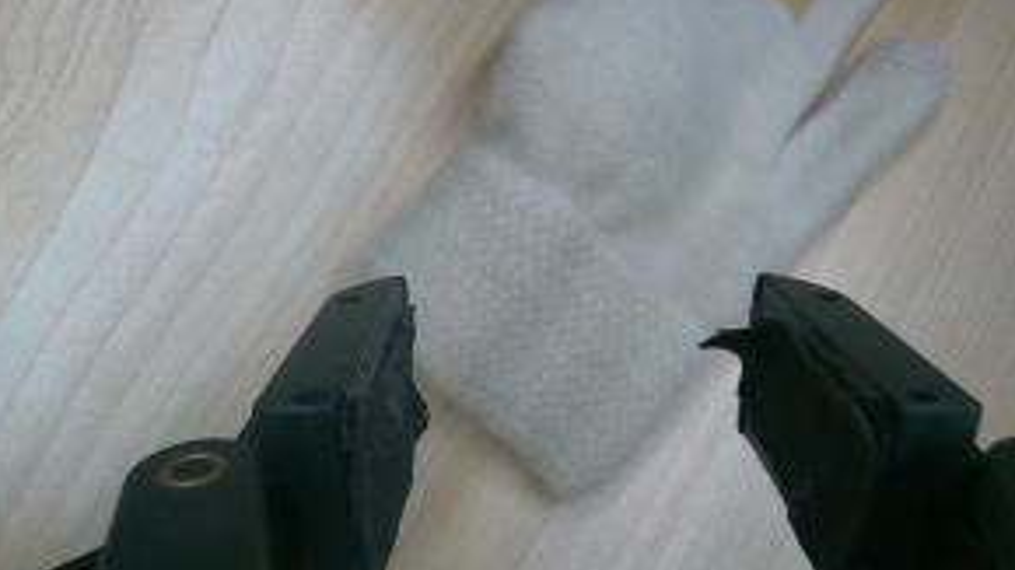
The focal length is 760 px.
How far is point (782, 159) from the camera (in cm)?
19.9
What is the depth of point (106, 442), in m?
0.165
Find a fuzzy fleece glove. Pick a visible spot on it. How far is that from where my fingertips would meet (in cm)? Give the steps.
Where the fingertips would meet: at (596, 363), depth ≈ 11.2 cm
Fuzzy fleece glove: at (670, 159), depth ≈ 17.8 cm
Forward = object depth - fingertip depth = 17.8 - 11.2 = 6.6 cm
Right of the fingertips ≈ 2.3 cm
Down from the fingertips ≈ -4.7 cm
Distance = √(forward² + right² + down²) = √(6.6² + 2.3² + (-4.7)²) = 8.4 cm
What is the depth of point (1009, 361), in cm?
20.9
